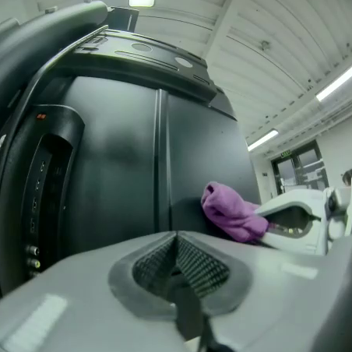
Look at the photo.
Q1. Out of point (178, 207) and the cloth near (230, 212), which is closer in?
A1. cloth near (230, 212)

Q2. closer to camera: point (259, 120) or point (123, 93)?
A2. point (123, 93)

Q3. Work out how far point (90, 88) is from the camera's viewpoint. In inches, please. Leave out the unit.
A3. 6.0

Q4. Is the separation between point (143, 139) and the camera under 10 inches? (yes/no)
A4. yes

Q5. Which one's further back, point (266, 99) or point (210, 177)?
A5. point (266, 99)

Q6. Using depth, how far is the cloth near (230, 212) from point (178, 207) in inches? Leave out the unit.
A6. 2.8

